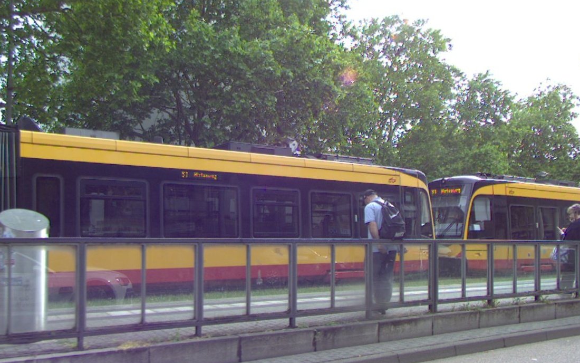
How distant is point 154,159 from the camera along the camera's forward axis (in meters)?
11.0

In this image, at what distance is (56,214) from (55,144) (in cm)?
233

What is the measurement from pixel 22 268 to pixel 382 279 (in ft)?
14.7

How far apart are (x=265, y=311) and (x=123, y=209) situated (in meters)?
7.55

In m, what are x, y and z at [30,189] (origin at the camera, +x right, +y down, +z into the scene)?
(-4.95, 0.13, 9.45)

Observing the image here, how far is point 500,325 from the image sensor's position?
7.30 metres

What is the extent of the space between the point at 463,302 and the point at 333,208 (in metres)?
9.99

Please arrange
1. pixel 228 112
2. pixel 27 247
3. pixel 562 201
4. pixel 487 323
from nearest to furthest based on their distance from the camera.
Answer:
pixel 27 247 < pixel 487 323 < pixel 562 201 < pixel 228 112

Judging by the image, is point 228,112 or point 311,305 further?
point 228,112

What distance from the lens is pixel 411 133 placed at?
162 ft

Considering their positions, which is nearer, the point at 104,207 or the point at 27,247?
the point at 27,247

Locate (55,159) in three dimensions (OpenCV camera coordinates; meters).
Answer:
(-4.57, -0.44, 9.69)

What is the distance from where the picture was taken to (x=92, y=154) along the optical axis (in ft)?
33.7

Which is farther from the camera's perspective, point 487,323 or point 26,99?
point 26,99

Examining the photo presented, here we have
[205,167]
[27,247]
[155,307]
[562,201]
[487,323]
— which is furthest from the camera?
[205,167]

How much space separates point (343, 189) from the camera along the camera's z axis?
1444 centimetres

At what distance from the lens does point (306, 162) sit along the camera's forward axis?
13631 millimetres

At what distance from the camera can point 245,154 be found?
12.5m

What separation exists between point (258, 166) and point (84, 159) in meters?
4.28

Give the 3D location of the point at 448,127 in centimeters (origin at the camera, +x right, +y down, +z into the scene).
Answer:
(1546, -494, 5416)

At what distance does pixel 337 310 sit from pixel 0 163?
22.5ft

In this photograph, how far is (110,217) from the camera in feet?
41.5

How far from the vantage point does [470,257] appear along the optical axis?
17.9 meters
